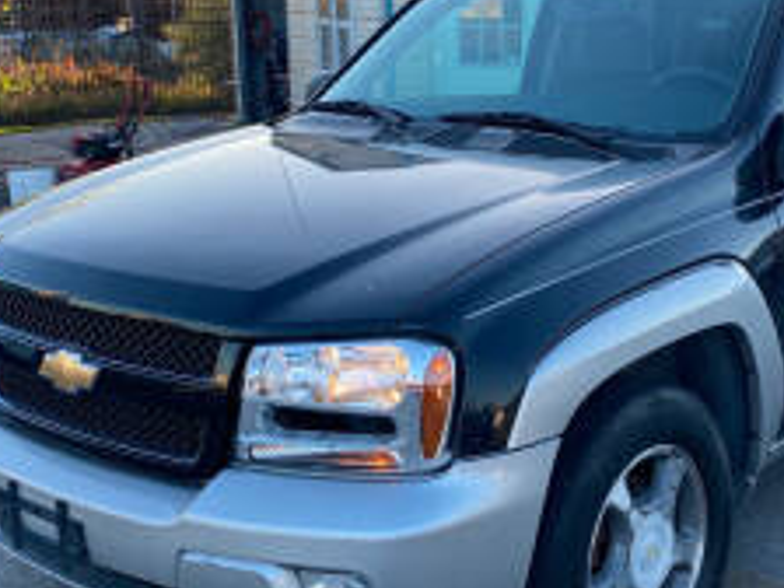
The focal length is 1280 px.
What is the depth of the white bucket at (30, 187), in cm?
977.3
